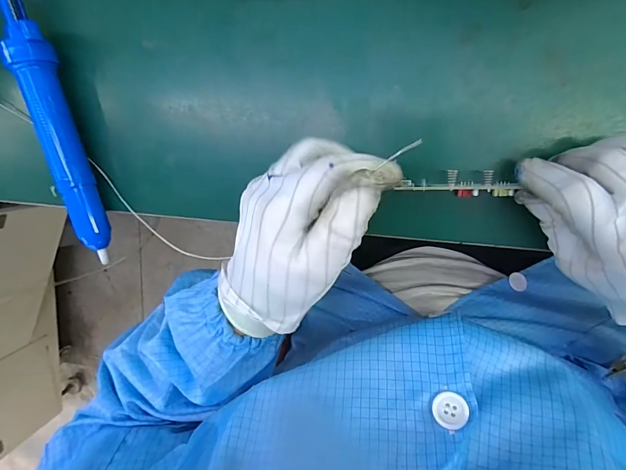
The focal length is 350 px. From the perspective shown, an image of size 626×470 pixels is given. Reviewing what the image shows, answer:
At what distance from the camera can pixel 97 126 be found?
30.4 cm

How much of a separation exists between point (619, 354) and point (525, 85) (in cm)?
29.3

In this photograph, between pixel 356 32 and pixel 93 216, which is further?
pixel 93 216

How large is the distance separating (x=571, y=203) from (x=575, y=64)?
108 mm

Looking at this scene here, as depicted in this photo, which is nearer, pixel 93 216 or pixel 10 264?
pixel 93 216

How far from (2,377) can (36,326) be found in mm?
146

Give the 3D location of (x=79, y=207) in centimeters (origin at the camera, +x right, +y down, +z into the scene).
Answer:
(-18.9, -2.3, 30.0)

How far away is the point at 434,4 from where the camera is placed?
8.99 inches

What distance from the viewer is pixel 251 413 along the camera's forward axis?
0.732ft

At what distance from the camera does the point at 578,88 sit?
0.220m

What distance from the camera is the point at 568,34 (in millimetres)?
217

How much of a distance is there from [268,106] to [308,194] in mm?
117

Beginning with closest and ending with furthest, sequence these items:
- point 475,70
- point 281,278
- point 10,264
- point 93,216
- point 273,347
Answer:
point 281,278
point 475,70
point 273,347
point 93,216
point 10,264

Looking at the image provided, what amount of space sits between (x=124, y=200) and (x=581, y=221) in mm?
329

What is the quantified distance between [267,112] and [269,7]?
73mm

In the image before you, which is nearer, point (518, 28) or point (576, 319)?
point (518, 28)

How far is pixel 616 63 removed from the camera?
213 mm

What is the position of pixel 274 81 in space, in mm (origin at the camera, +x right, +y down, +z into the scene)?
(-28, -116, 264)

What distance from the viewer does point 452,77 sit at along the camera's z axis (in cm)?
23.7

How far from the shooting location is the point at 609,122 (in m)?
0.221

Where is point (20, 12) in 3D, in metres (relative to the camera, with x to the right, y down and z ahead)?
(-0.220, -0.168, 0.275)

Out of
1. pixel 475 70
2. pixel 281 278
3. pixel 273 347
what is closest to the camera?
pixel 281 278

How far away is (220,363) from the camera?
0.809 ft
